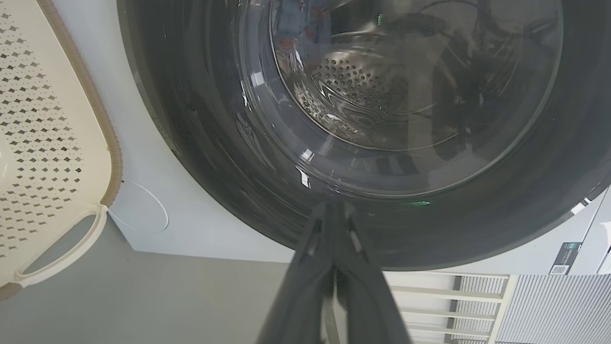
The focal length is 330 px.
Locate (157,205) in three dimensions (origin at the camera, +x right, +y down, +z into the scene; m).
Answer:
(-0.206, 0.046, 0.498)

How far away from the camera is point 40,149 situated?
1.367 ft

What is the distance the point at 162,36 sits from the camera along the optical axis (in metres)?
0.288

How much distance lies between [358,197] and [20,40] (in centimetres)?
38.4

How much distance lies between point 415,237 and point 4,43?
0.478 m

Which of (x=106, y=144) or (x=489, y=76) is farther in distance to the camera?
(x=106, y=144)

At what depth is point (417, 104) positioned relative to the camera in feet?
1.081

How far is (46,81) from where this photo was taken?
37.2cm

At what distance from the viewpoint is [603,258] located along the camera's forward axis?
1.197 ft

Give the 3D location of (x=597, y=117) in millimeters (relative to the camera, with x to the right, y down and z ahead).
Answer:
(245, -45, 247)

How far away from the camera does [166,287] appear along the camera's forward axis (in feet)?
2.232

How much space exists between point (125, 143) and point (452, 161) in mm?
390

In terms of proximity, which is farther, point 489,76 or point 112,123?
point 112,123

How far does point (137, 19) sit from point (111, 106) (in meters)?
0.154

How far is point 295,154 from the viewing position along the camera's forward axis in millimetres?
372

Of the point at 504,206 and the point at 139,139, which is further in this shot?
the point at 139,139

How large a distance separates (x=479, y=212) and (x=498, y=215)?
0.062 feet

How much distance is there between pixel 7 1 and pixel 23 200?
0.709ft

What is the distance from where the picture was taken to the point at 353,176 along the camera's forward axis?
14.89 inches

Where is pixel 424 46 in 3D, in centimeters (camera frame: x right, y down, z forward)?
(11.2, -11.8, 29.6)

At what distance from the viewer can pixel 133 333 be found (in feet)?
1.991
